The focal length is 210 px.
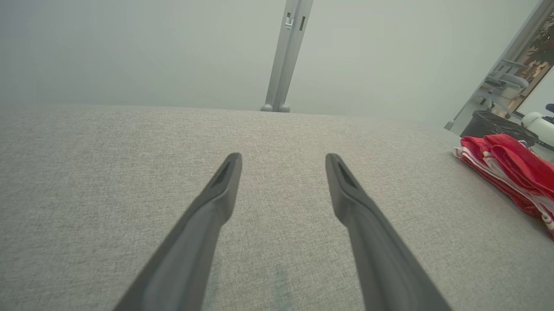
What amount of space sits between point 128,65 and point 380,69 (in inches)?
30.08

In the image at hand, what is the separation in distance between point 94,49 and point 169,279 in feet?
1.980

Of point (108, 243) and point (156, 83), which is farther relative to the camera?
point (156, 83)

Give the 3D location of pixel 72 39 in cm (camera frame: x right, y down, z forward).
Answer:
(-44.0, -23.0, 42.6)

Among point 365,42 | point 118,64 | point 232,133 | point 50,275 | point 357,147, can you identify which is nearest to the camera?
point 50,275

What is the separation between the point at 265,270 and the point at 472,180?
1.197ft

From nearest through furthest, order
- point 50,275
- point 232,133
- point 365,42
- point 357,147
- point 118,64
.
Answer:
point 50,275 < point 232,133 < point 357,147 < point 118,64 < point 365,42

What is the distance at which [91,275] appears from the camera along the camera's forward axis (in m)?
0.119

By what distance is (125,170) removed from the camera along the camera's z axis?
0.186 meters

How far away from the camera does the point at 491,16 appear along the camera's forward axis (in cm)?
74.0

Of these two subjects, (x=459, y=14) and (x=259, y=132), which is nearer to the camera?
(x=259, y=132)

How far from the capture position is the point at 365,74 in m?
0.738

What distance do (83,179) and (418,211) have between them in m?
0.326

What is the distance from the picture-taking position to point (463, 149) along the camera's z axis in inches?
14.06

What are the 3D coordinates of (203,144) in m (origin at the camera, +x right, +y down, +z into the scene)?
(-0.085, -0.003, 0.241)

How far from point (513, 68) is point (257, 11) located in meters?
3.808

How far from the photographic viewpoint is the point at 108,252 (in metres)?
0.131

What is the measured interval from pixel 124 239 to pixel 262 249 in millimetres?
95

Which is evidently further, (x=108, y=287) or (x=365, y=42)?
(x=365, y=42)

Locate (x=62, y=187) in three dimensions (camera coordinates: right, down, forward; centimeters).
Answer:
(-17.0, 3.2, 15.8)

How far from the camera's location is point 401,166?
298 millimetres

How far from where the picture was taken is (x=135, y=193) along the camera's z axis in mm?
169

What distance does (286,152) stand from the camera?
262 millimetres
